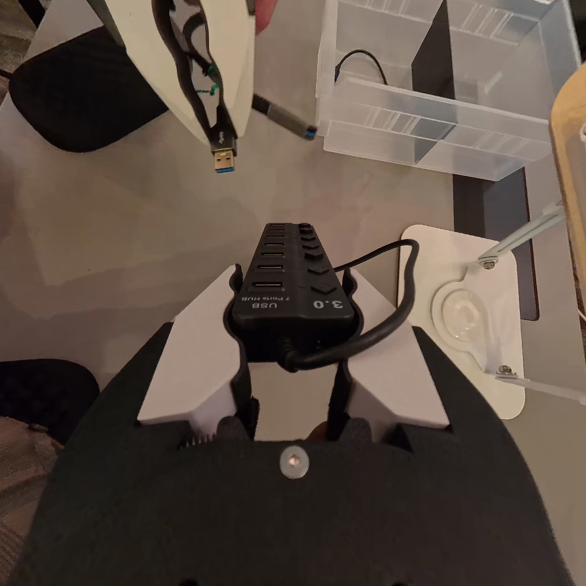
[request] The spot at pixel (463, 220) — depth?
[A] 56.9 cm
[B] 34.1 cm
[C] 94.8 cm
[D] 158.1 cm
[reply] B
[request] Please report how much more distance separates the camera from the spot at pixel (407, 218) than from the spot at pixel (381, 342).
[A] 24.6 cm
[B] 47.9 cm
[reply] A
[request] Please compute the straight-line distance between the spot at pixel (357, 52) and the spot at pixel (407, 218).
[A] 53.7 cm
[B] 27.0 cm
[C] 13.6 cm
[D] 106.8 cm
[reply] B
[request] Need the closer of the spot at pixel (199, 232) and the spot at pixel (229, 452) to the camera.
[A] the spot at pixel (229, 452)
[B] the spot at pixel (199, 232)
[reply] A
